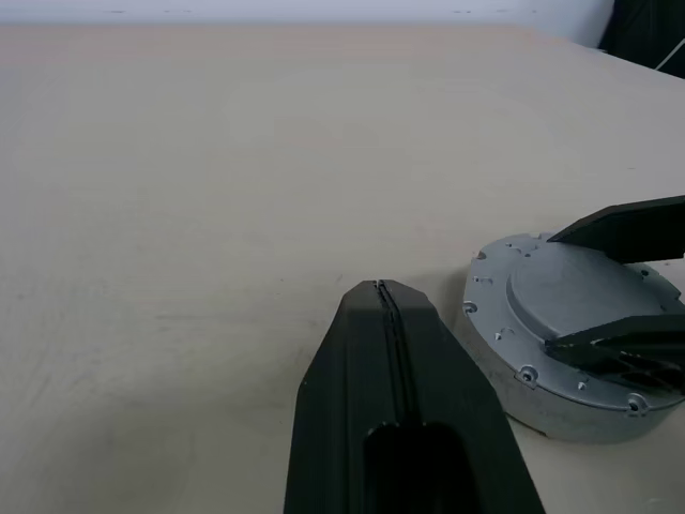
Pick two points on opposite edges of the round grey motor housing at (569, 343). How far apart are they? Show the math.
Real size ≈ 9.5 cm
Endpoints: (569, 226), (569, 440)
Size in the image = 440 - 226 = 214 px
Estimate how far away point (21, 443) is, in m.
0.151
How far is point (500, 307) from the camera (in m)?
0.176
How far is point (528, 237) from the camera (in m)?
0.209
